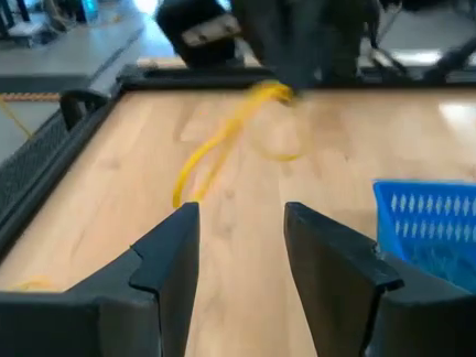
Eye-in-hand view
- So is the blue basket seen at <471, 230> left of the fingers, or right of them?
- From what I can see, right.
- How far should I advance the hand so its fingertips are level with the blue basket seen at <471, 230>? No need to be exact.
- 16 centimeters more.
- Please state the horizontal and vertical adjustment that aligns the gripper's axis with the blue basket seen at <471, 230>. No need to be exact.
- It's 21 centimeters right and 10 centimeters down.
